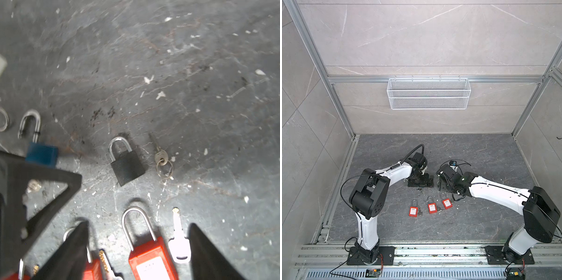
How far is the white-headed key at pixel (178, 244) from the end effector fingertips? -> About 4.2 inches from the white-headed key at pixel (178, 244).
With 0.5 inches more along my pointing direction, would I still be short of the red plastic-bodied padlock at pixel (151, 262)? -> yes
Please check if the fingers are aligned to the red plastic-bodied padlock at pixel (151, 262) within 1.8 inches. -> no
left or right of the jaws: the small black padlock at pixel (126, 164) -> Looks like left.
